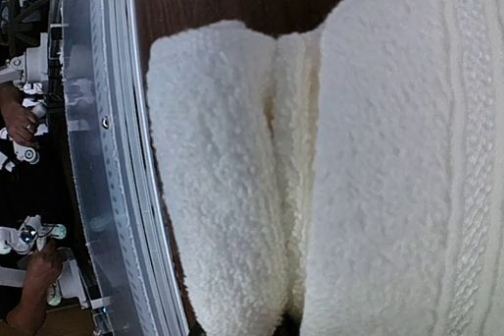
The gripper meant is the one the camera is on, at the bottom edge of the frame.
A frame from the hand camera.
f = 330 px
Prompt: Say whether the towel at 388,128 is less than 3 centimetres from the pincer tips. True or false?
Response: false

